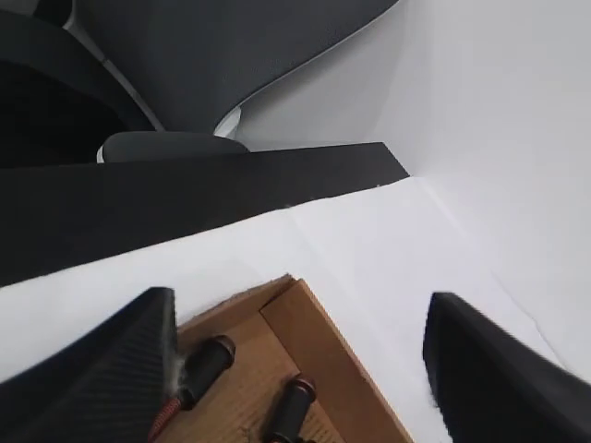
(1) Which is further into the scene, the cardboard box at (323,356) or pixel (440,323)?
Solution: The cardboard box at (323,356) lies farther out.
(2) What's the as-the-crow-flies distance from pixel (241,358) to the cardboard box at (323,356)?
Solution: That's roughly 2.1 in.
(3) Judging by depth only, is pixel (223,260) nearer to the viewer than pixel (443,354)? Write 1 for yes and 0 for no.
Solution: 0
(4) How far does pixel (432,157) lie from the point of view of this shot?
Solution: The depth is 28.1 in.
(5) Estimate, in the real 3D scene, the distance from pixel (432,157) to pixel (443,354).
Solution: About 25.2 in apart.
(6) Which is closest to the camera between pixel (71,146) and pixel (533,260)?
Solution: Pixel (533,260) is nearer the lens.
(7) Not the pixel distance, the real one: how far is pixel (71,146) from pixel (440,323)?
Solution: 31.6 in
